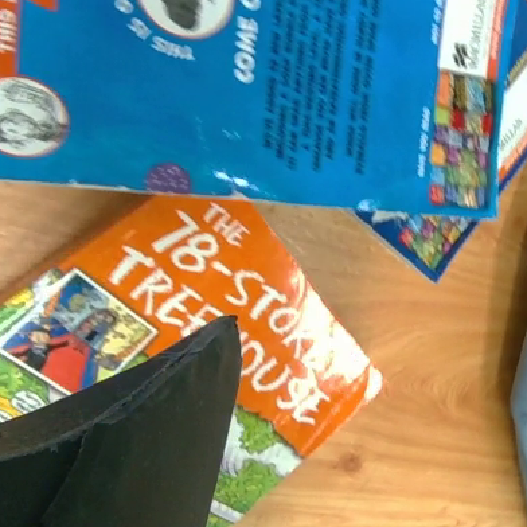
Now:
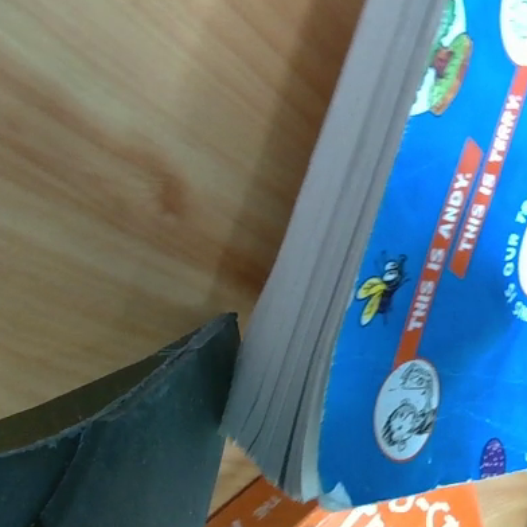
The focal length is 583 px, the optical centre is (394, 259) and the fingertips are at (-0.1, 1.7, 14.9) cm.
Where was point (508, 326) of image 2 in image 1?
[150, 59]
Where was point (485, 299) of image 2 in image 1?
[101, 31]
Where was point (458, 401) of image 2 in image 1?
[101, 123]
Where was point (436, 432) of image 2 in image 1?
[70, 142]
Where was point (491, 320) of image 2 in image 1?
[119, 52]
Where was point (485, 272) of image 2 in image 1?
[88, 6]
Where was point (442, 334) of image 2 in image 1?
[49, 59]
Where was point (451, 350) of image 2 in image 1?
[68, 75]
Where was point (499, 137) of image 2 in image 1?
out of view
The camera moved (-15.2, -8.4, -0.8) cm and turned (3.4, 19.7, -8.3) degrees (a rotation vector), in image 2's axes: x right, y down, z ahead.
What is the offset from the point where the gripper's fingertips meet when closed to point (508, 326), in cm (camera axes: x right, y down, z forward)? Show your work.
Same point in image 1: (150, 59)
Lens distortion: small
With the camera's turn undone = (150, 59) rotated by (-3.4, -19.7, 8.3) degrees = (-87, 0)
Shift in x = -87 - 508 = -595 px
Pixels from centre = -87 - 394 = -481 px
Depth = (focal length * move right - pixels from centre * move ahead) / shift = (583 * (-15.2) - (-481) * (-0.8)) / (-595) = (-8861.6 - 384.8) / (-595) = -9246.4 / (-595) = 15.5 cm
Right of the camera = (x - centre x) * depth / focal length = (508 - 394) * 15.5 / 583 = 3.0 cm
Down from the camera = (y - centre y) * depth / focal length = (326 - 259) * 15.5 / 583 = 1.8 cm
From the fingertips = (right, down, depth) - fingertips = (3.0, 1.8, 15.5) - (-0.1, 1.7, 14.9) = (3.1, 0.1, 0.6) cm
Between the fingers? maybe
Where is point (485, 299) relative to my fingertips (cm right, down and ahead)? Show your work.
Same point in image 1: (101, 31)
Lens distortion: small
With the camera's turn undone = (101, 31) rotated by (-3.4, -19.7, 8.3) degrees = (-154, -52)
Shift in x = -154 - 485 = -639 px
Pixels from centre = -154 - 394 = -548 px
Depth = (focal length * move right - pixels from centre * move ahead) / shift = (583 * (-15.2) - (-548) * (-0.8)) / (-639) = (-8861.6 - 438.4) / (-639) = -9300 / (-639) = 14.6 cm
Right of the camera = (x - centre x) * depth / focal length = (485 - 394) * 14.6 / 583 = 2.3 cm
Down from the camera = (y - centre y) * depth / focal length = (299 - 259) * 14.6 / 583 = 1.0 cm
From the fingertips = (right, down, depth) - fingertips = (2.3, 1.0, 14.6) - (-0.1, 1.7, 14.9) = (2.4, -0.7, -0.3) cm
Between the fingers? maybe
